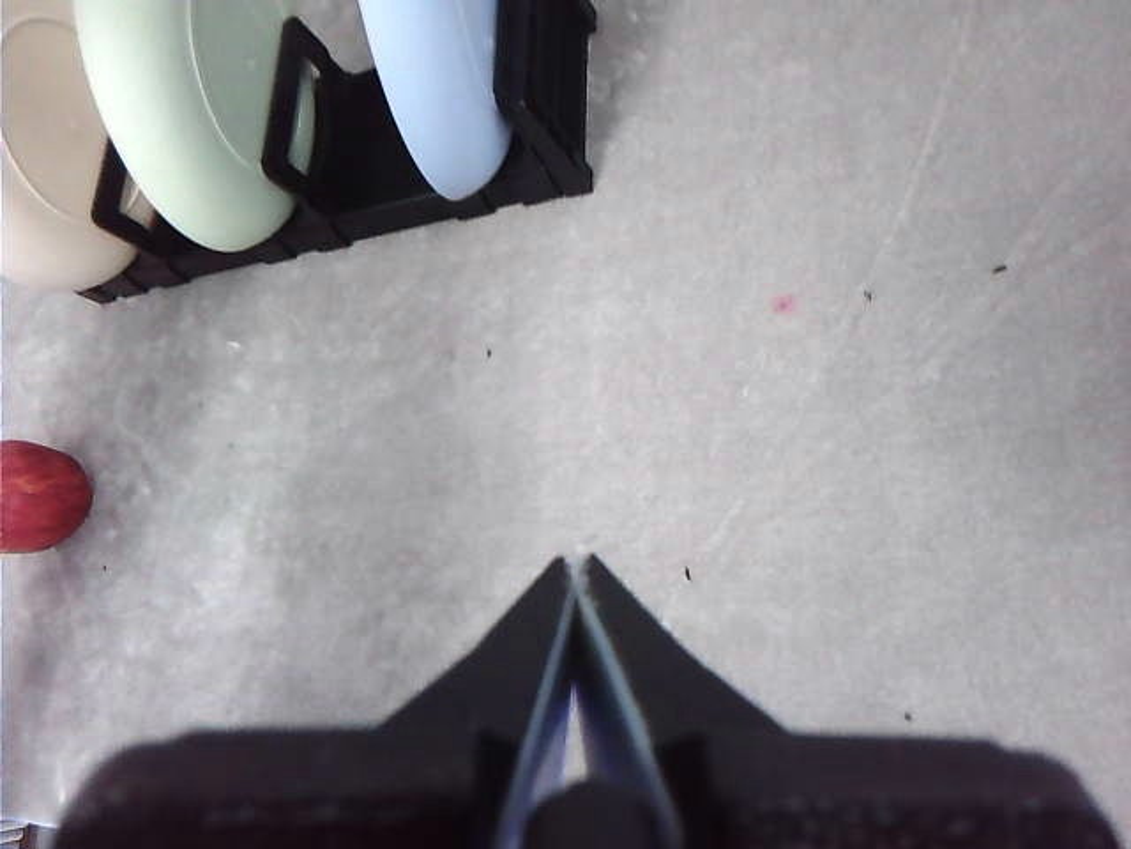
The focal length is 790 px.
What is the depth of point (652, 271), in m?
0.404
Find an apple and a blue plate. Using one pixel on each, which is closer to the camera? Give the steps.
Apple: pixel (39, 496), depth ~ 49.3 cm
Blue plate: pixel (433, 89), depth ~ 32.8 cm
Comparison: 32.8 < 49.3
Answer: blue plate
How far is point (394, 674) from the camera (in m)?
0.406
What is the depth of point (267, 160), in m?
0.437
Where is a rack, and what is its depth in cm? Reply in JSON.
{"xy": [531, 160], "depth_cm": 41.2}
